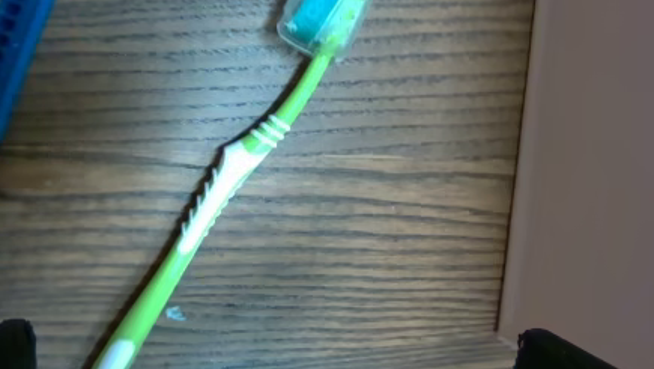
Prompt: Camera-wise, the spot at x=101, y=187 or the spot at x=445, y=350, which is closer?
(A) the spot at x=101, y=187
(B) the spot at x=445, y=350
Response: A

Prompt: Range to the spot at x=336, y=154?
(A) 26.9 cm
(B) 17.2 cm
Response: B

Prompt: the depth at the spot at x=181, y=41?
(A) 8.0 cm
(B) 4.4 cm
(C) 2.4 cm
(D) 14.8 cm
Response: D

Prompt: Which is further off, the spot at x=122, y=225 or the spot at x=436, y=304?
(A) the spot at x=122, y=225
(B) the spot at x=436, y=304
Response: B

Prompt: Has the spot at x=89, y=225 got more than 29 cm of space between it and the camera?
(A) No
(B) Yes
Response: A

Prompt: Not the pixel distance, the real one: how far is the spot at x=436, y=304 from the spot at x=101, y=187?
(A) 13.1 cm
(B) 8.4 cm
Response: A

